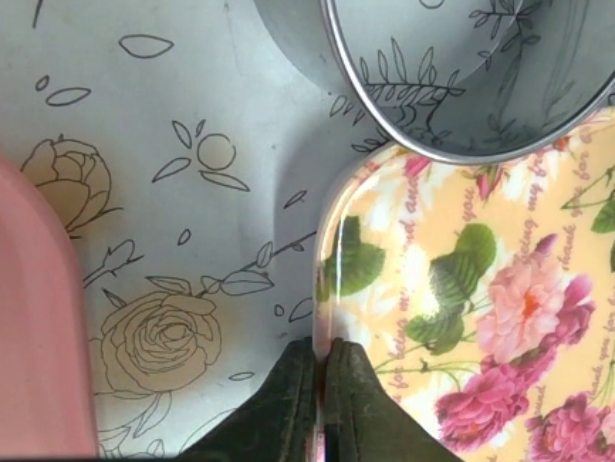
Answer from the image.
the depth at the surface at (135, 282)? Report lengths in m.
0.127 metres
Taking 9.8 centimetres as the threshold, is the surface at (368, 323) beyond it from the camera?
Yes
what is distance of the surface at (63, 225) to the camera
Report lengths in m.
0.118 metres
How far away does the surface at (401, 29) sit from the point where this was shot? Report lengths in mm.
129 millimetres
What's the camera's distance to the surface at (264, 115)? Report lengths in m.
0.125 metres
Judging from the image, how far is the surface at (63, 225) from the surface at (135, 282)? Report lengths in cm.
1.8 centimetres
